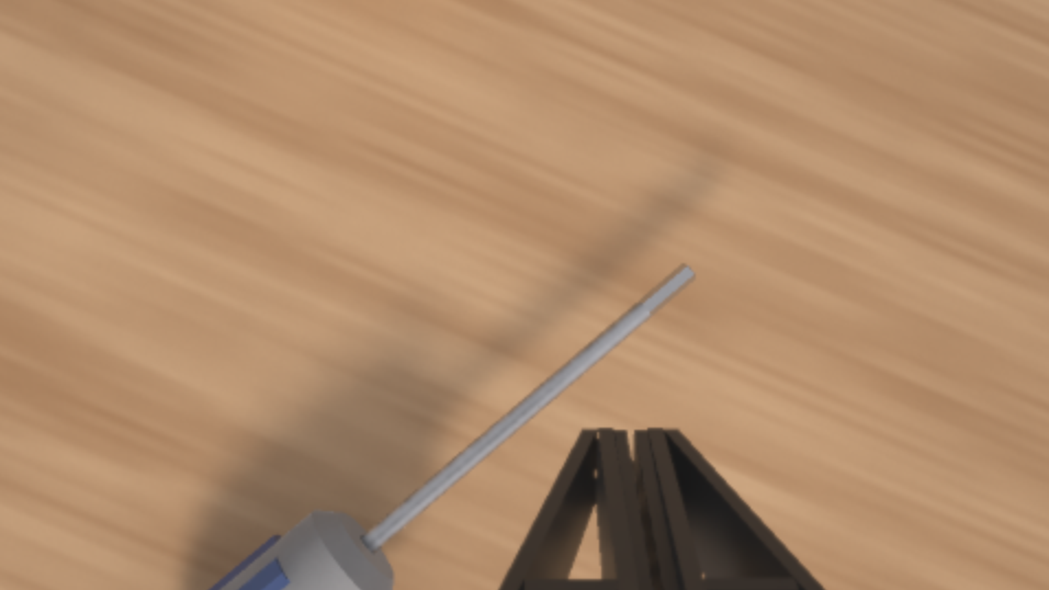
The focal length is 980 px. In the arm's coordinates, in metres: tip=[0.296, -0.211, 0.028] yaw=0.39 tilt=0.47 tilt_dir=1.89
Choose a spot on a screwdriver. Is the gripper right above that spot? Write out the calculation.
Screwdriver: pixel (345, 564)
Where the gripper would land: (582, 436)
Error right in the picture: about -0.036 m
Error up in the picture: about -0.017 m
Picture right, in the arm's axes = (cos(yaw), sin(yaw)) = (cos(0.39), sin(0.39)) = (0.925, 0.380)
Picture up, in the arm's axes = (-sin(yaw), cos(yaw)) = (-0.380, 0.925)
Move = error right * picture right + error up * picture up = -0.036 * (0.925, 0.380) + (-0.017) * (-0.380, 0.925) = (-0.027, -0.029) m
New position = tip + move = (0.296, -0.211) + (-0.027, -0.029) = (0.269, -0.240) m
Distance to move = sqrt((-0.027)^2 + (-0.029)^2) = 0.040 m
Lined up (within 0.02 m)? 0.040 >= 0.02, so no
